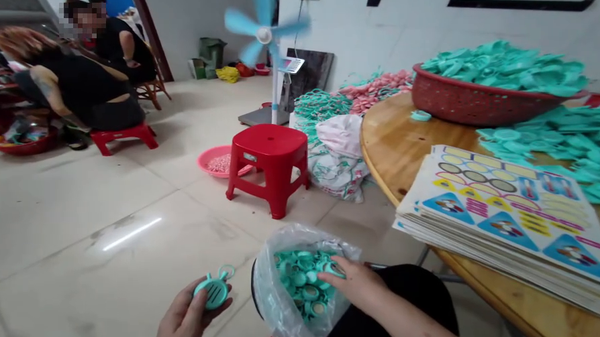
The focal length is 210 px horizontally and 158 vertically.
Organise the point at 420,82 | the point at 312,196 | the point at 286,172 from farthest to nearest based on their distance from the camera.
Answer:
the point at 312,196, the point at 286,172, the point at 420,82

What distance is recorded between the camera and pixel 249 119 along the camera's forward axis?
6.496 feet

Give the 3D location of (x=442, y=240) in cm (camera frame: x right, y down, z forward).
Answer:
(17.6, 12.0, 27.8)

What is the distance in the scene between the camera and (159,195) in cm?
116.3

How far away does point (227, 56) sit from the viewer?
3.40 m

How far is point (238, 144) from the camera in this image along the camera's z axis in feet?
2.88

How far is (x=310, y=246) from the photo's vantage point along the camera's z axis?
68.5cm

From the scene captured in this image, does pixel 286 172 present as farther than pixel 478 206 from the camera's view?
Yes

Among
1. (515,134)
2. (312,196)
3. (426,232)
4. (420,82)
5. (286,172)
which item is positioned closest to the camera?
(426,232)

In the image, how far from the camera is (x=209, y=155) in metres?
1.46

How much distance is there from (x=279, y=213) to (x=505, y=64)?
1014mm

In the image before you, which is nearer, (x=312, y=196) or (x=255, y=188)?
(x=255, y=188)

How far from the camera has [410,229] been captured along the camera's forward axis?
0.29 metres

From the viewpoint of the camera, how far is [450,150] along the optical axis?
44.0 cm

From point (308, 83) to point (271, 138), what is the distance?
4.327ft

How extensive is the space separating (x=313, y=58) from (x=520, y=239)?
200.9 cm

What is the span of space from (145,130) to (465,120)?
1826mm

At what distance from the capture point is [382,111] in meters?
0.66

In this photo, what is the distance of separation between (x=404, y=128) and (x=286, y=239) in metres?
0.54

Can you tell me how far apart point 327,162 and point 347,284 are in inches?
37.57

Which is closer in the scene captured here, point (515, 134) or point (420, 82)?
point (515, 134)

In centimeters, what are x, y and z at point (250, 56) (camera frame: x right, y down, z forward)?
(-26.7, -78.6, 108.8)

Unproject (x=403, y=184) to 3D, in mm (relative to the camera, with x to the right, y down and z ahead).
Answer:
(175, 36, 378)
